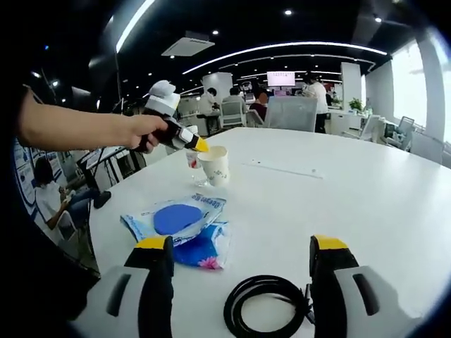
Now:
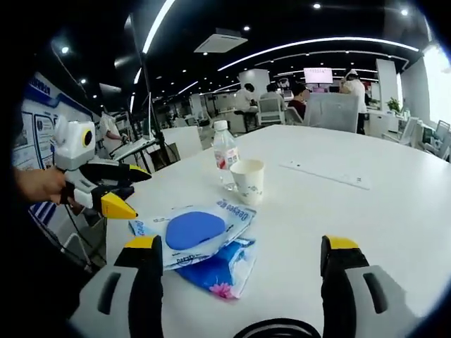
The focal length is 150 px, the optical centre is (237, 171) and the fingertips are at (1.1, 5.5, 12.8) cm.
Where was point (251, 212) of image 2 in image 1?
[222, 200]
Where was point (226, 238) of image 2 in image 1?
[205, 222]
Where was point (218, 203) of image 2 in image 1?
[193, 197]
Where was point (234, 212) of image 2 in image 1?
[207, 202]
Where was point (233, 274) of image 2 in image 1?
[216, 248]
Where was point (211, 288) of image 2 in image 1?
[199, 262]
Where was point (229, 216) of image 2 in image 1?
[204, 206]
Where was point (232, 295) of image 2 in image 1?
[218, 265]
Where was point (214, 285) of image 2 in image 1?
[201, 260]
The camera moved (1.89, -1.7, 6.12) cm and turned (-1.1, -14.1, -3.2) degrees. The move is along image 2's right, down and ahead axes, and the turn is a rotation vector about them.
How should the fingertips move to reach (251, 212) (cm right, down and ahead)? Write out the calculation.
Match in image 1: (222, 200)
Lens distortion: small
Without the rotation = (222, 200) rotated by (1.1, 14.1, 3.2) degrees = (258, 197)
Shift in y = 197 - 212 = -15 px
Pixels from centre = 197 - 171 = 26 px
Depth = (focal length * move down - pixels from centre * move ahead) / shift = (150 * (-1.7) - 26 * 6.12) / (-15) = (-255 - 159.12) / (-15) = -414.12 / (-15) = 27.6 cm
Right of the camera = (x - centre x) * depth / focal length = (251 - 237) * 27.6 / 150 = 2.6 cm
Down from the camera = (y - centre y) * depth / focal length = (212 - 171) * 27.6 / 150 = 7.5 cm
Offset = (right, down, depth) - fingertips = (2.6, 7.5, 27.6) - (1.1, 5.5, 12.8) = (1.5, 2.0, 14.8) cm
Is that point where the fingertips would close? no
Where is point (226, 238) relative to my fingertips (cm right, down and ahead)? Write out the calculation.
Match in image 1: (205, 222)
Lens distortion: too large to triangulate
Depth ~ 22.9 cm
Right of the camera ~ -1.9 cm
Down from the camera ~ 11.0 cm
Offset = (right, down, depth) - fingertips = (-1.9, 11.0, 22.9) - (1.1, 5.5, 12.8) = (-3.0, 5.5, 10.1) cm
Is that point where the fingertips would close? no
